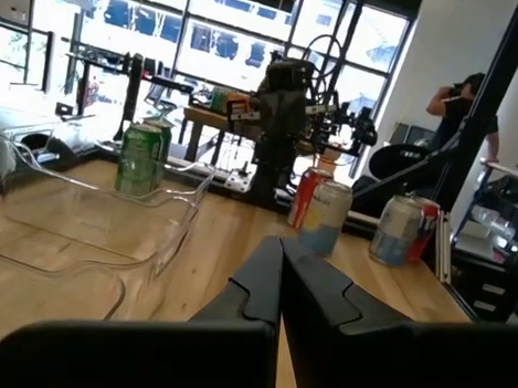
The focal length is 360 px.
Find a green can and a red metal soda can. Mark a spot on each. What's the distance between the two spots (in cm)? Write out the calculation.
Green can: pixel (138, 177), depth ≈ 60.8 cm
Red metal soda can: pixel (427, 206), depth ≈ 62.6 cm
Gap across the image ≈ 50.5 cm
Depth gap = 62.6 - 60.8 = 1.8 cm
Straight-line distance = √(gap across the image² + depth gap²) = √(50.5² + 1.8²) = 50.5 cm
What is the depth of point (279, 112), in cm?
55.7
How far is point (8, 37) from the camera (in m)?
3.471
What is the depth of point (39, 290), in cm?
31.4
